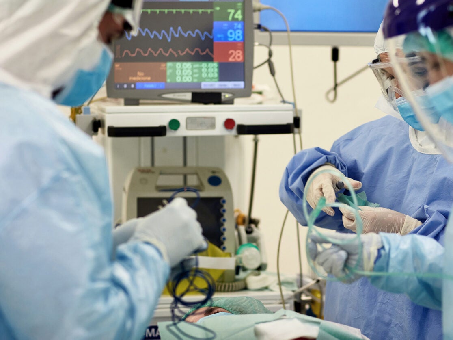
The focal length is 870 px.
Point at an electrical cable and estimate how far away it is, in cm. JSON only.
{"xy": [294, 140], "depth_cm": 231.9}
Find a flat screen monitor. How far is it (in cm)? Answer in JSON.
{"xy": [187, 45], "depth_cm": 214.7}
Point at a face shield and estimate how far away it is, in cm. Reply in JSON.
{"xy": [441, 53], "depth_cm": 140.5}
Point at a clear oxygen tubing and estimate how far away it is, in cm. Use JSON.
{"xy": [425, 275], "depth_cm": 143.3}
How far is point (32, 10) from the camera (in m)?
1.307
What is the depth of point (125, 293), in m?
1.290
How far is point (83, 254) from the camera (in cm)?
123.5
